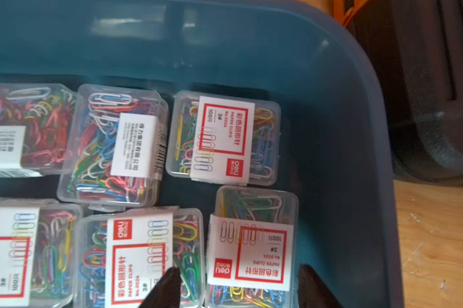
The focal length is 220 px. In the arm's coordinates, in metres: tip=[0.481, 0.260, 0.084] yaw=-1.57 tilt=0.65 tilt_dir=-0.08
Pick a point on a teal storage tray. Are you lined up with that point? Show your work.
Teal storage tray: at (343, 125)
Spot straight below the gripper: (238, 257)
Gap right in the image ≈ 0.052 m
Gap up in the image ≈ 0.066 m
Image right, in the arm's axes = (cos(yaw), sin(yaw)) = (cos(-1.57), sin(-1.57)) = (0.001, -1.000)
Image up, in the arm's axes = (-sin(yaw), cos(yaw)) = (1.000, 0.001)
Move = gap right × image right + gap up × image up = 0.052 × (0.001, -1.000) + 0.066 × (1.000, 0.001) = (0.066, -0.052) m
New position = tip + move = (0.481, 0.260) + (0.066, -0.052) = (0.547, 0.208) m
Length of the move = √(0.066² + (-0.052)²) = 0.084 m
Lined up (within 0.02 m)? 0.084 ≥ 0.02, so no
